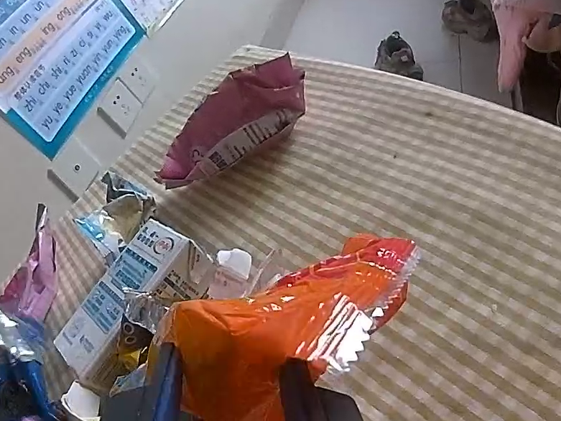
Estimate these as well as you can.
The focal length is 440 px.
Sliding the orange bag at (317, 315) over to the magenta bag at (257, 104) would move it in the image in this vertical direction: up.
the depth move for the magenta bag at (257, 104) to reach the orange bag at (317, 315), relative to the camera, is closer
